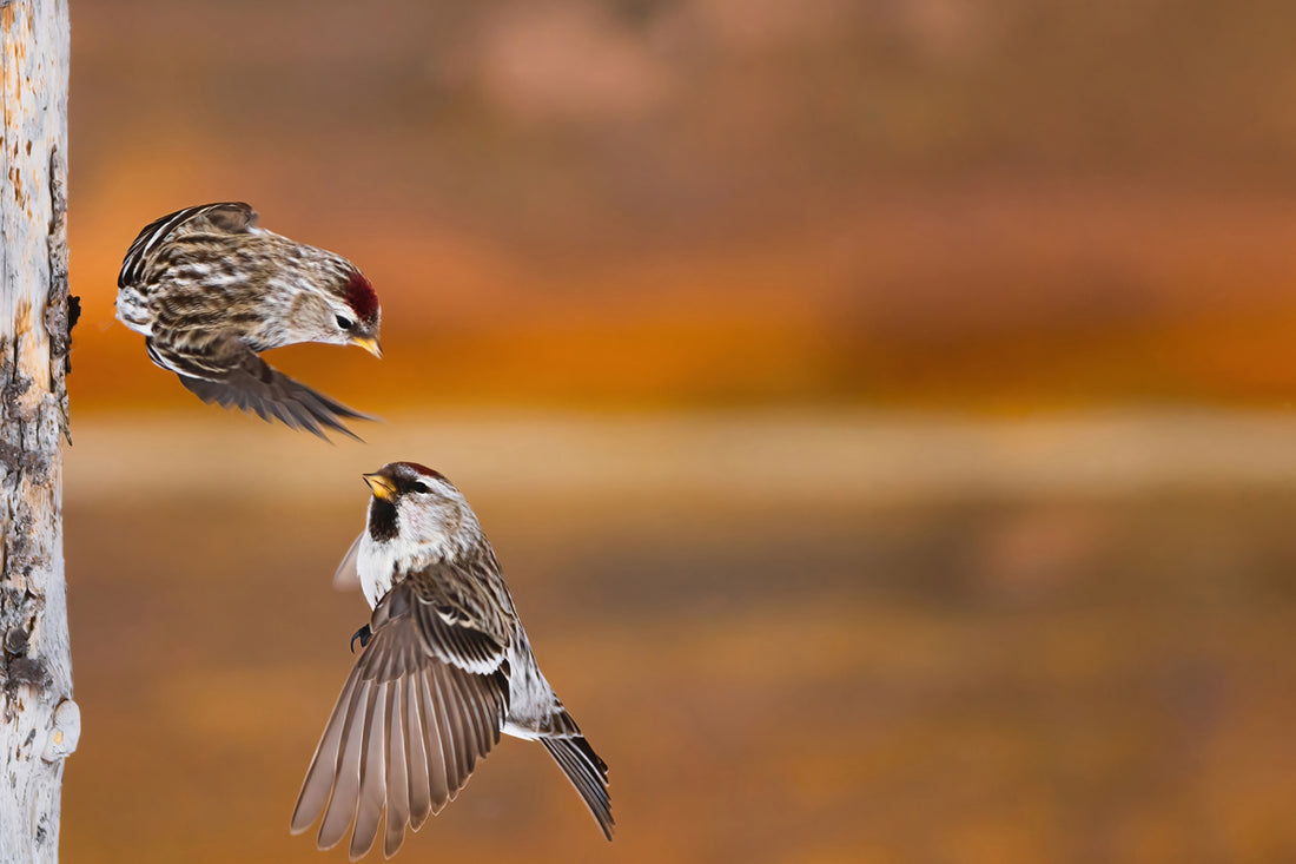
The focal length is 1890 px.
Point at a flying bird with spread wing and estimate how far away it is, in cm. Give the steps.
Location: (431, 675)
Endpoints: (389, 855), (440, 474)
Size in pixels = sqrt((440 - 389)**2 + (855 - 474)**2) = 384 px
Physical size ~ 11.5 cm
Depth = focal length * physical size / size in pixels = 1890 * 11.5 / 384 = 56.6 cm
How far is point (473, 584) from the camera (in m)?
0.583
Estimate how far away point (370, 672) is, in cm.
55.0
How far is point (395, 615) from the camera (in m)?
0.560
